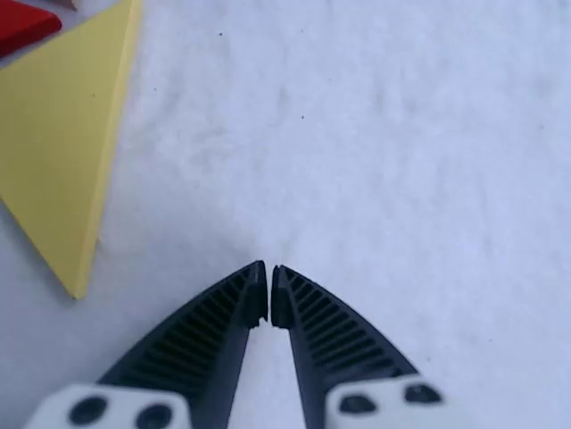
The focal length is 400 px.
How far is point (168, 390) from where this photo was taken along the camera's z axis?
8.0cm

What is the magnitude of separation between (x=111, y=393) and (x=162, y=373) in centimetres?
1.2

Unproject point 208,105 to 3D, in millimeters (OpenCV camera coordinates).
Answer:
(-30, -38, 139)

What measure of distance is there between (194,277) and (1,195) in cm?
6.0

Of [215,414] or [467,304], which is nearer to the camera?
[215,414]

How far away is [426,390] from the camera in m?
0.076

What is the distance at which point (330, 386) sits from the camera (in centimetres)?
7.9

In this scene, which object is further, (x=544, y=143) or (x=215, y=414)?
(x=544, y=143)

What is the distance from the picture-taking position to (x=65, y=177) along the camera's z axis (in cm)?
12.1

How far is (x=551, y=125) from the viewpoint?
6.42 inches

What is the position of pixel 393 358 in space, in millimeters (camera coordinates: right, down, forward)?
(21, 31, 86)

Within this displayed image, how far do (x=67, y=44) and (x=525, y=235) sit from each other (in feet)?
0.575

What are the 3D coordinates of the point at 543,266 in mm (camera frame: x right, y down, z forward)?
(97, 20, 158)

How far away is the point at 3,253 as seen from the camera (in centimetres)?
12.4

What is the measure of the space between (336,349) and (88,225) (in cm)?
8.2

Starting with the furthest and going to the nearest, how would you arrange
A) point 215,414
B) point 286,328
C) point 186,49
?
point 186,49
point 286,328
point 215,414

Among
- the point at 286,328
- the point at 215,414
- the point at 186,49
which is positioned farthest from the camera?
the point at 186,49

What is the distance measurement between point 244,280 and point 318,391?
44mm

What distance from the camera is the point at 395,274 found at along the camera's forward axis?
14.7cm

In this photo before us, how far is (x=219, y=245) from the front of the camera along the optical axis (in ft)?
0.447

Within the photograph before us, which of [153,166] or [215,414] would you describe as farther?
[153,166]

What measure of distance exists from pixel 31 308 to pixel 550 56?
212 mm

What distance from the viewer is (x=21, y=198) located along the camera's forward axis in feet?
0.385
